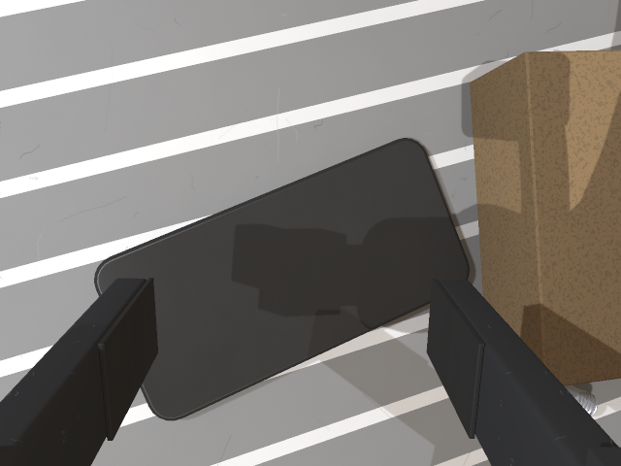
Q1. From where this photo was taken, how far away is the phone at (290, 275)?
A1. about 23.2 cm

Q2. Could you check if the spot at (420, 79) is closer to the camera than 10 cm? (yes/no)
A2. no

Q3. What distance separates the spot at (310, 126) from the camera?
A3. about 24.1 cm

